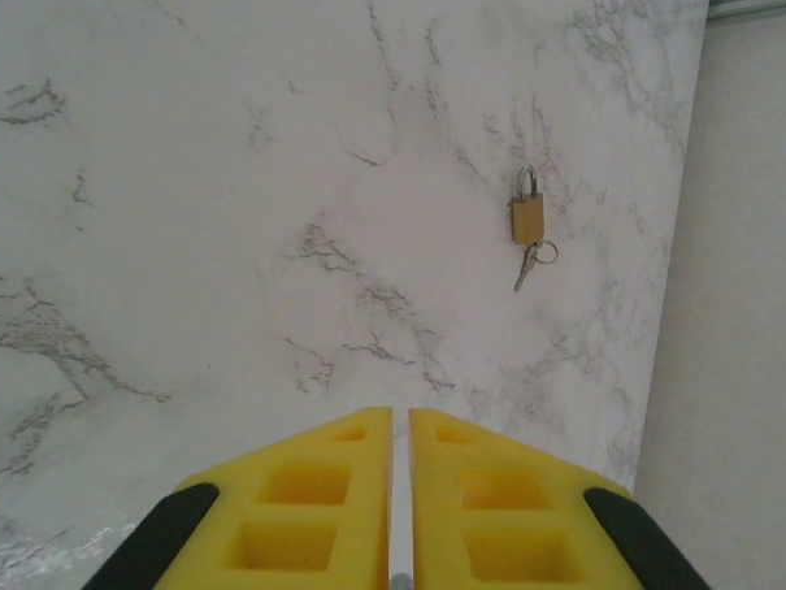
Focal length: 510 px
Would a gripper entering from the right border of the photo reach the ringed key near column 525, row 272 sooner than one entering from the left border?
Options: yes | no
yes
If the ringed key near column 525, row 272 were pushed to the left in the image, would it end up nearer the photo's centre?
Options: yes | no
yes
